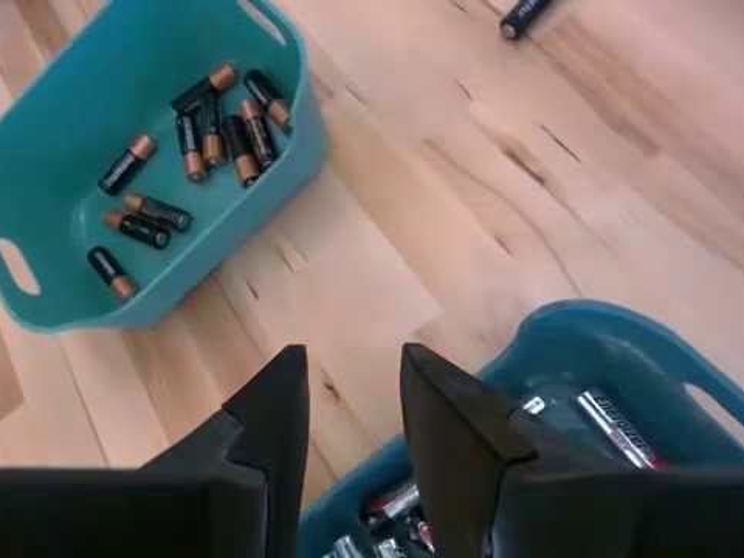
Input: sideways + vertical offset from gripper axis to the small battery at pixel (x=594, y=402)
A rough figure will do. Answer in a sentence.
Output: The gripper should go 114 mm to the right and 67 mm down.
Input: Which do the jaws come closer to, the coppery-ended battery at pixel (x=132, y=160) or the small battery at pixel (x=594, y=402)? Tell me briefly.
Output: It's the small battery.
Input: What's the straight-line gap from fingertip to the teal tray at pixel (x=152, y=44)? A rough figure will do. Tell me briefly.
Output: I'd put it at 286 mm.
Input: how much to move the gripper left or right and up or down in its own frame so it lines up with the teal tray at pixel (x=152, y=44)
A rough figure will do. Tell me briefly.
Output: It's 107 mm to the left and 88 mm up.
